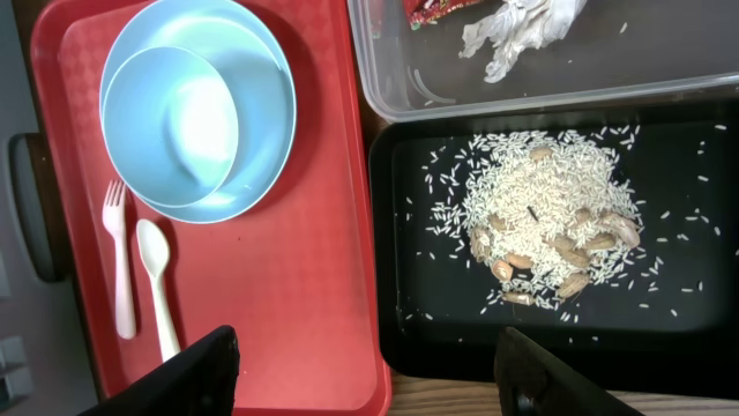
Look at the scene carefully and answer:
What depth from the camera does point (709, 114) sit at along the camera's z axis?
9.56 inches

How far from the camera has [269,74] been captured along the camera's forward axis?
0.298m

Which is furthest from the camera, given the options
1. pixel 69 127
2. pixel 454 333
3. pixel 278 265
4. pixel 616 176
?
pixel 69 127

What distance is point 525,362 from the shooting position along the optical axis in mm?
77

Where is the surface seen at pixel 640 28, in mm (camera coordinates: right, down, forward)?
(181, -118, 245)

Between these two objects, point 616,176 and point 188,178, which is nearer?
point 616,176

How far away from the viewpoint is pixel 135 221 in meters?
0.355

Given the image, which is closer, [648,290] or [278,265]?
[648,290]

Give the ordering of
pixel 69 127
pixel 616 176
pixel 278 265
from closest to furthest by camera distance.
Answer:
pixel 616 176
pixel 278 265
pixel 69 127

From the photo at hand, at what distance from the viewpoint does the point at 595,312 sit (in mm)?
277

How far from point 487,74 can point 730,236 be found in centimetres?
19.7

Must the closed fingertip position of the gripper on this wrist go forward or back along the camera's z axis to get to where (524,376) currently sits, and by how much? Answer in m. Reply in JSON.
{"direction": "back", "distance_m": 0.017}

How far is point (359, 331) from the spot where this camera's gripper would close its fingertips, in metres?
0.236

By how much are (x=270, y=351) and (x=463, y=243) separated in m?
0.201

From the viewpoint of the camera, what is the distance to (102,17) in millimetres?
334

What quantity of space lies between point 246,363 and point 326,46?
0.290m

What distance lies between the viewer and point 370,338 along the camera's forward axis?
1.045ft

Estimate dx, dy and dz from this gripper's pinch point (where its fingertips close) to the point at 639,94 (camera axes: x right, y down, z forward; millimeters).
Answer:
(125, -86, 75)

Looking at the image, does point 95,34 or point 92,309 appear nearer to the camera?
point 95,34

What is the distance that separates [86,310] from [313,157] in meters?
0.295

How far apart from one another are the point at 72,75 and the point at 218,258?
22.3 centimetres

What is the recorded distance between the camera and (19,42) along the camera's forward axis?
0.358 metres

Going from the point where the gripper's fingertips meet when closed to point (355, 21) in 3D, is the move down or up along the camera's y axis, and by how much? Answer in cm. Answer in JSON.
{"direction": "up", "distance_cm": 12.8}

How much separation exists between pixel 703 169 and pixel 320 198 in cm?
27.3

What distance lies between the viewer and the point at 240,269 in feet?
1.109

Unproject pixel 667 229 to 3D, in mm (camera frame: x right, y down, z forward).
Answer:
(211, 16, 259)

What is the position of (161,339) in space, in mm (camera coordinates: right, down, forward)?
(-197, 127, 358)
